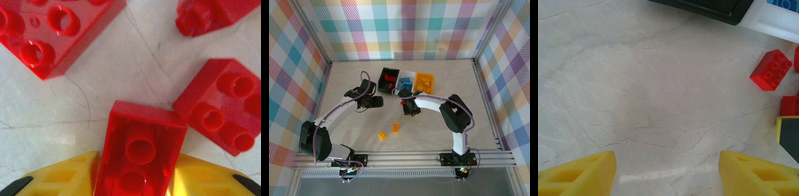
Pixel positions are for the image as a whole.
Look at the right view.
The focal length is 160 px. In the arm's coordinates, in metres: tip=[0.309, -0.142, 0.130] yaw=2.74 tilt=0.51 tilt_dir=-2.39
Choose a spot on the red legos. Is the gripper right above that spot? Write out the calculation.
Red legos: at (771, 70)
Spot straight below the gripper: (647, 127)
Gap right in the picture ≈ 0.164 m
Gap up in the picture ≈ 0.072 m
Picture right, in the arm's axes = (cos(yaw), sin(yaw)) = (cos(2.74), sin(2.74)) = (-0.920, 0.391)
Picture up, in the arm's axes = (-sin(yaw), cos(yaw)) = (-0.391, -0.920)
Move = gap right × picture right + gap up × picture up = 0.164 × (-0.920, 0.391) + 0.072 × (-0.391, -0.920) = (-0.179, -0.002) m
Target = tip + move = (0.309, -0.142) + (-0.179, -0.002) = (0.130, -0.144) m
Distance to move = √((-0.179)² + (-0.002)²) = 0.179 m
Lined up (within 0.02 m)? 0.179 ≥ 0.02, so no
